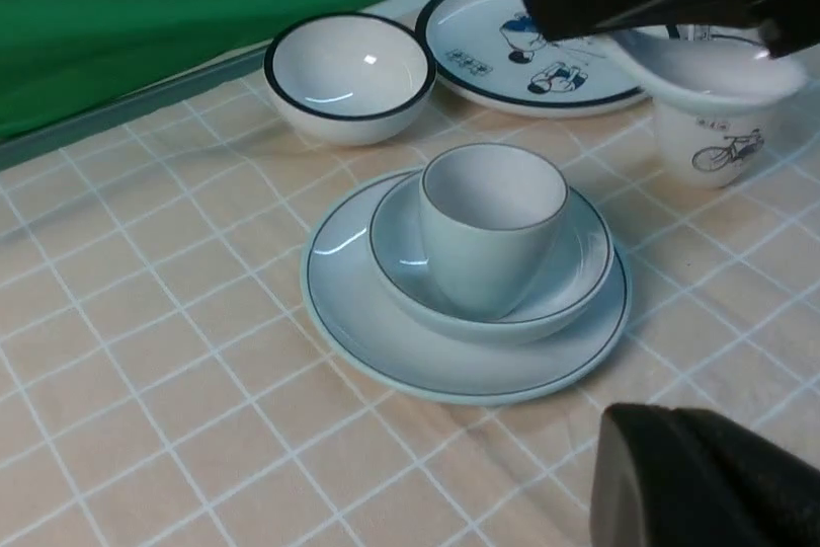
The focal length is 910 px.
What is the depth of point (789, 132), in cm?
61.4
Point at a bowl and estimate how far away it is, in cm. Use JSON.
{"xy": [349, 70], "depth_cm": 63.0}
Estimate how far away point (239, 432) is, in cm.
46.0
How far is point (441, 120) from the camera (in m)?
0.638
